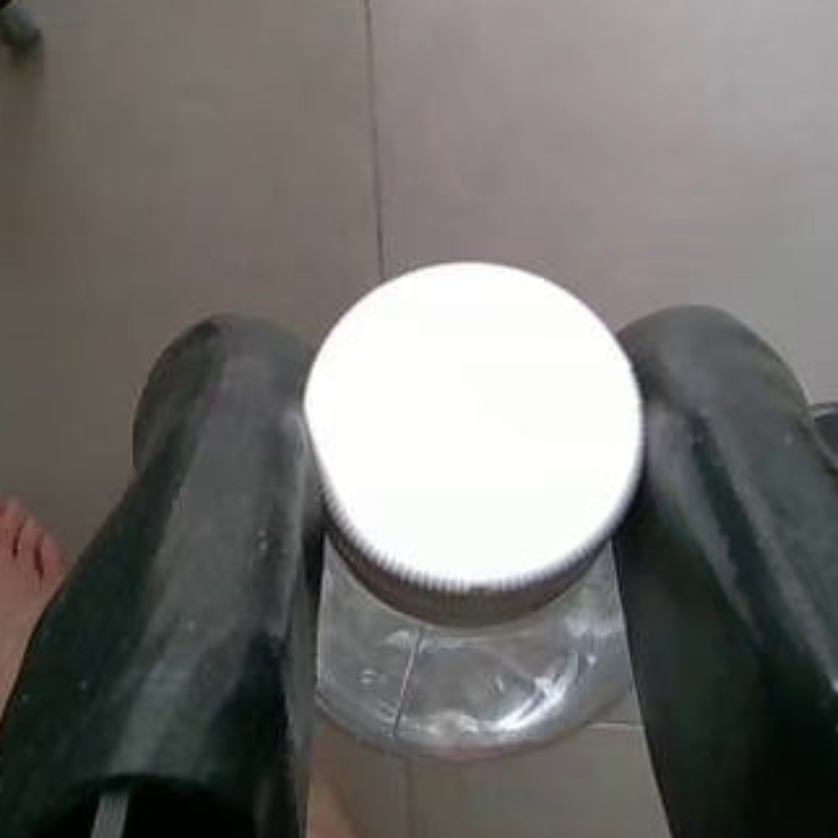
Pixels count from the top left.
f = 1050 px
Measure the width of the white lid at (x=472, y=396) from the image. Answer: 26mm
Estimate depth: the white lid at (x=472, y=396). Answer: 85mm
